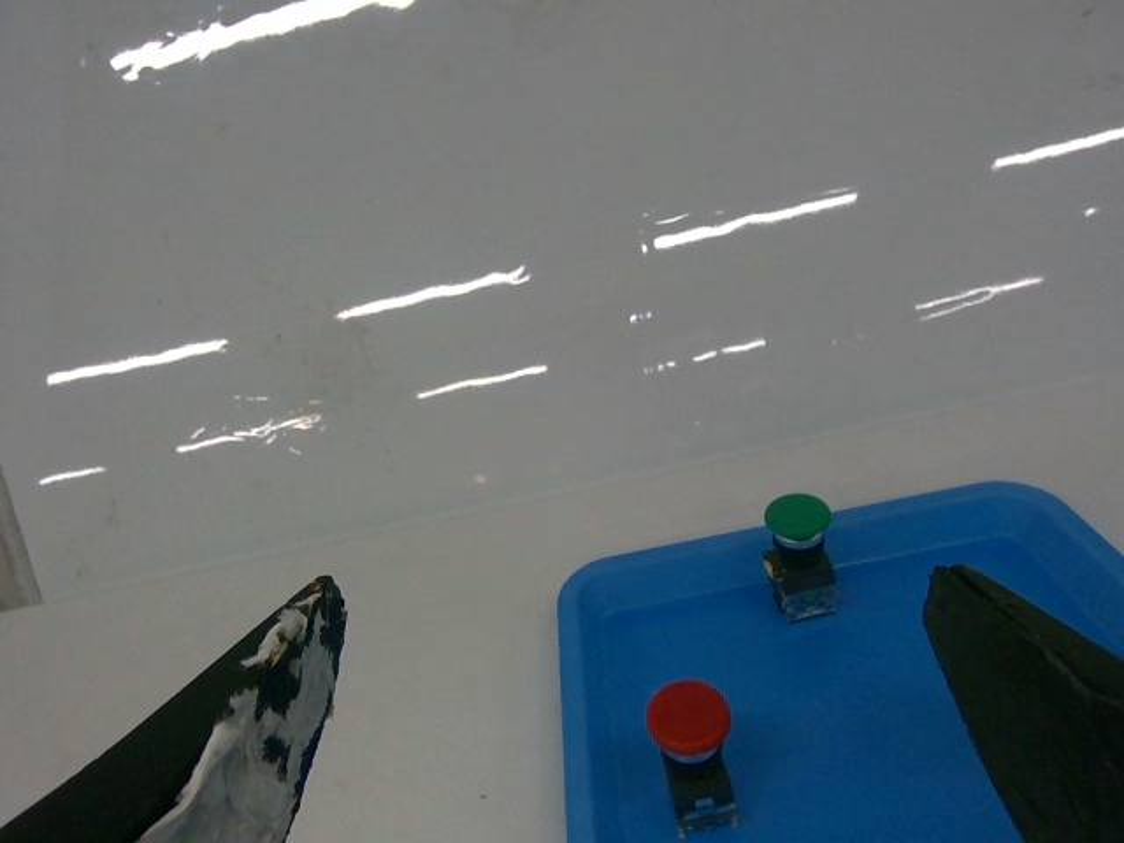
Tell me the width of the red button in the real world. 1.4 inches
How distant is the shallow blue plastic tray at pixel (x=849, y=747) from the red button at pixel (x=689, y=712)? 4.3 inches
